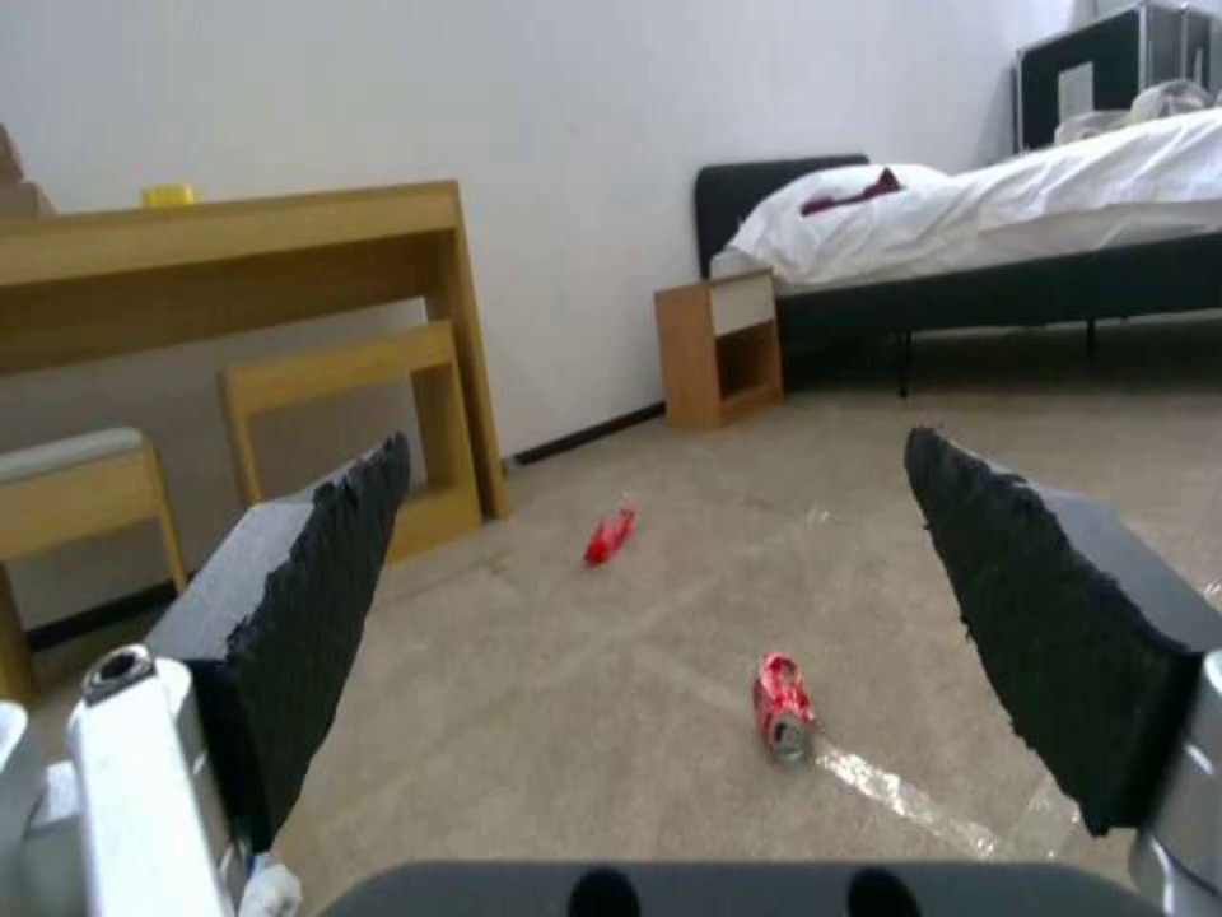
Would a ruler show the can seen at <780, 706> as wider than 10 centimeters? nope
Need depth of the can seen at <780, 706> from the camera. about 31.0 inches
